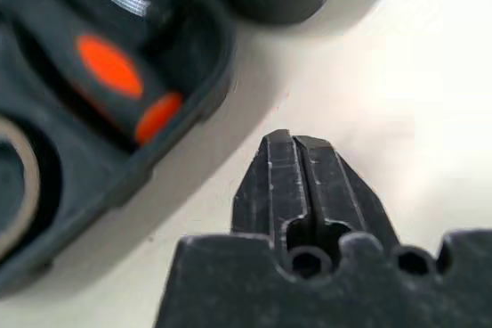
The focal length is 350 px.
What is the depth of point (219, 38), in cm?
14.0
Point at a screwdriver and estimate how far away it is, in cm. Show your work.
Position in the image: (115, 81)
Endpoints: (62, 75), (99, 33)
Span in pixels = √((99 - 62)² + (75 - 33)²) = 56 px
Real span ≈ 2.2 cm
Distance = focal length · real span / span in pixels = 350 · 2.2 / 56 = 13.8 cm
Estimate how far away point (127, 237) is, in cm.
13.9
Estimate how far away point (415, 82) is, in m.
0.16
